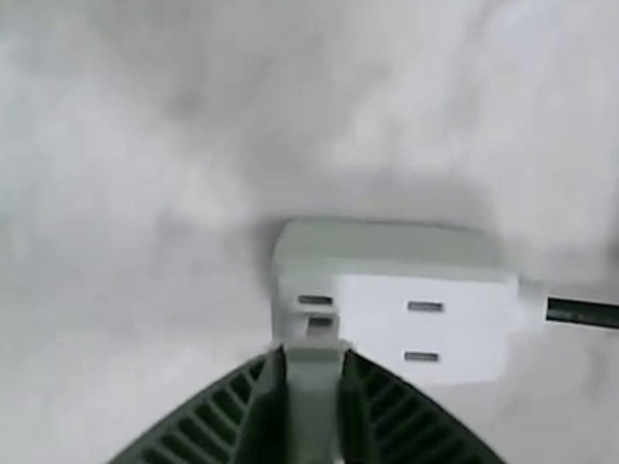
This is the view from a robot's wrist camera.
How far does the counter located at (66,144) lie from the point of view of this shot?
Options: 8.8 inches | 2.7 inches | 5.9 inches | 4.0 inches
5.9 inches
In this picture, how far from the camera is the surface at (200,306)?
Options: 6.5 inches | 2.8 inches | 4.2 inches | 9.9 inches
6.5 inches
Tell me the distance from the viewpoint to the surface at (245,144).
Options: 2.9 inches | 5.8 inches | 11.4 inches | 22.6 inches
5.8 inches
distance camera the white outlet socket located at (413,310)
Options: 10.6 inches | 3.6 inches | 2.1 inches | 6.2 inches
6.2 inches
Which of these two is further from the camera: the surface at (270,422), the surface at (378,300)?
Options: the surface at (378,300) | the surface at (270,422)
the surface at (378,300)
Depth of the surface at (419,381) from the viewer?
Options: 20.2 inches | 6.5 inches | 3.7 inches | 11.5 inches
6.5 inches
